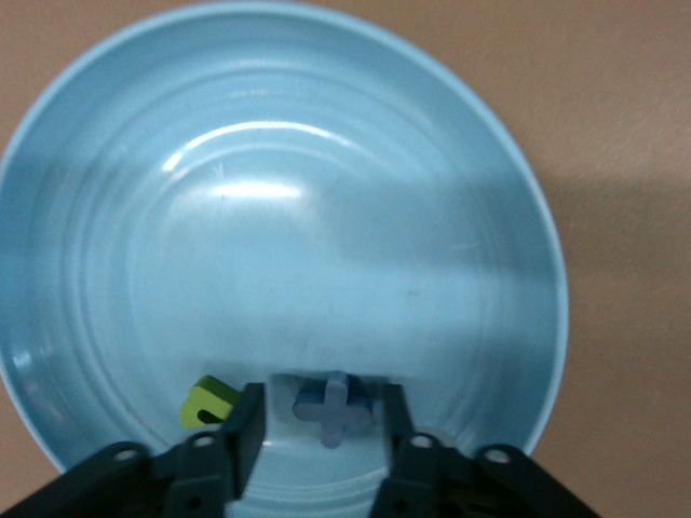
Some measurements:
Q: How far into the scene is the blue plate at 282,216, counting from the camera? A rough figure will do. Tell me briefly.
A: Estimated at 6 in.
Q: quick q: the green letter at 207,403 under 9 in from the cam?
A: yes
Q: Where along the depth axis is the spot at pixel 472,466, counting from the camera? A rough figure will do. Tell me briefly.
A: Roughly 4 in from the viewpoint.
